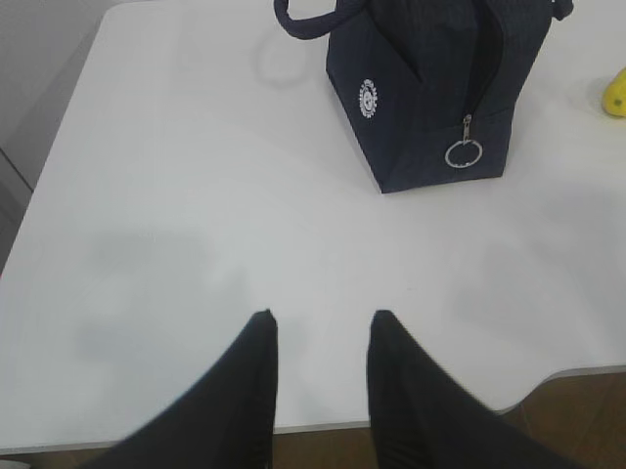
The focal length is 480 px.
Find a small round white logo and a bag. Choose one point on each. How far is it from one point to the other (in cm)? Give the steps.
Small round white logo: pixel (368, 97), depth ≈ 43.8 cm
Bag: pixel (428, 73), depth ≈ 35.1 cm
Offset across the image ≈ 3.4 cm
Depth offset = 43.8 − 35.1 = 8.7 cm
Straight-line distance = √(offset across the image² + depth offset²) = √(3.4² + 8.7²) = 9.3 cm
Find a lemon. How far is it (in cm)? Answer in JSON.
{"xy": [613, 102], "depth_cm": 49.8}
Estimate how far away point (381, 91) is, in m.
0.412
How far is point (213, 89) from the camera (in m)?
0.569
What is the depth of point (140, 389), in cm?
35.3
